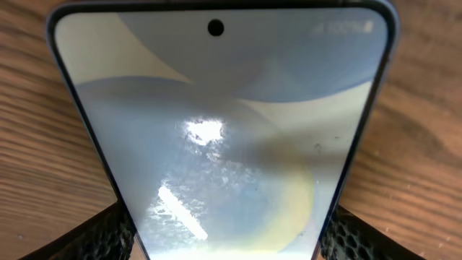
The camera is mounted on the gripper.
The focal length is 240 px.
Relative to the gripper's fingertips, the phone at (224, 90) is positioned 0.1 cm left, 5.6 cm up and 1.5 cm back.
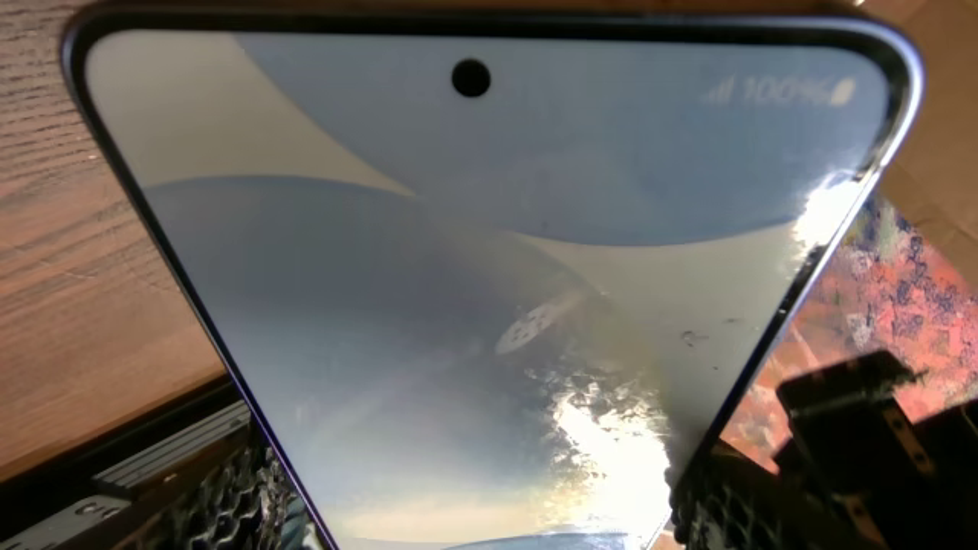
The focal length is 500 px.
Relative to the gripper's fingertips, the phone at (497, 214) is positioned 0.2 cm right, 5.3 cm up and 1.4 cm back.
